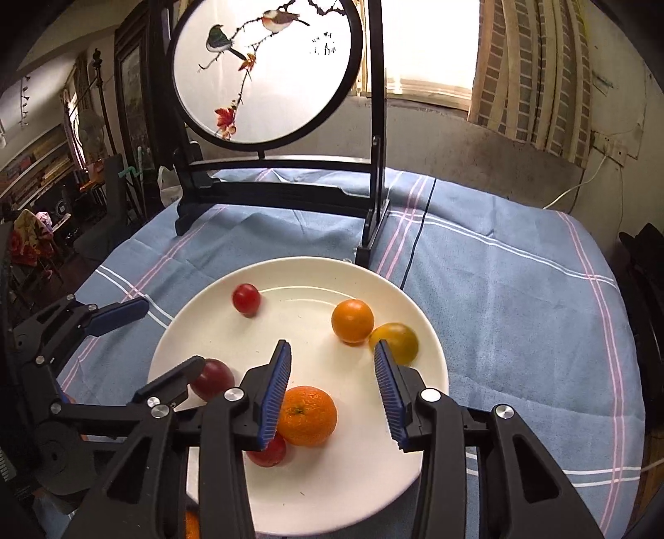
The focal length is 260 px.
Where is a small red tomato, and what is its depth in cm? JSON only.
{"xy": [246, 299], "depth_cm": 23.9}
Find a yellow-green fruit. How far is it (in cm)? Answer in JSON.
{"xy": [396, 342], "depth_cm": 18.9}
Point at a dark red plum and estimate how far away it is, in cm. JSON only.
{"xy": [213, 378], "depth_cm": 17.3}
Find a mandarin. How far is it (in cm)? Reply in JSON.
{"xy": [307, 416], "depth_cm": 15.0}
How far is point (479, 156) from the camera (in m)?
0.744
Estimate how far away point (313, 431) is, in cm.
14.7
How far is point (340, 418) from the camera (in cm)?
18.1
